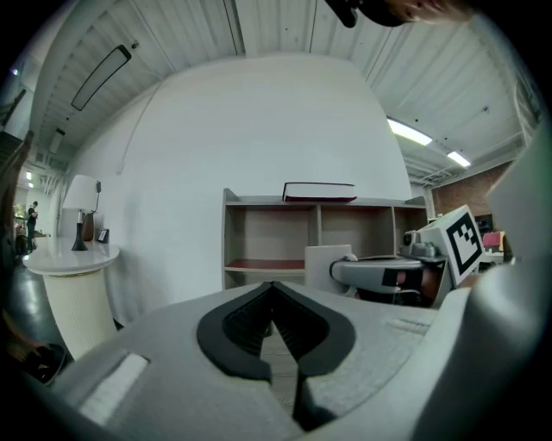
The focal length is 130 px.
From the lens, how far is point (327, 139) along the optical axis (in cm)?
57.6

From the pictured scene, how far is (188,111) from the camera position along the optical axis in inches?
25.02

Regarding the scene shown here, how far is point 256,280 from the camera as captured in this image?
505mm

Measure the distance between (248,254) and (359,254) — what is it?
0.478 m

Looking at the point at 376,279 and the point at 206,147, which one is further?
the point at 206,147

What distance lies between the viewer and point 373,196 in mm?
537

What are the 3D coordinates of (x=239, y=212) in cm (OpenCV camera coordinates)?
(-15.1, -3.0, 54.1)

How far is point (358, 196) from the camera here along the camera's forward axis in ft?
1.767

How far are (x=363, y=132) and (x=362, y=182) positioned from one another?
1.107 feet

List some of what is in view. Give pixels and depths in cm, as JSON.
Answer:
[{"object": "shelf", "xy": [260, 235], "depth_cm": 53.0}, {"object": "cup", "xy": [325, 267], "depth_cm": 15.4}]

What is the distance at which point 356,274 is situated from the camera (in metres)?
0.122

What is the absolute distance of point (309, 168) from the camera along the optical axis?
559mm

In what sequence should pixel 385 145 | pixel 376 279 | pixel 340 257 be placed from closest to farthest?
1. pixel 376 279
2. pixel 340 257
3. pixel 385 145

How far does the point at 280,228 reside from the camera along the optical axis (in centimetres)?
53.2

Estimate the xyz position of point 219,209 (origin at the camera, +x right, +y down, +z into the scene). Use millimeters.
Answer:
(-244, -42, 548)

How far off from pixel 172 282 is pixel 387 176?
4.058ft

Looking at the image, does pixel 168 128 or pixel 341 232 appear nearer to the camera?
pixel 341 232

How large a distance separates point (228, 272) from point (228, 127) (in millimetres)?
720
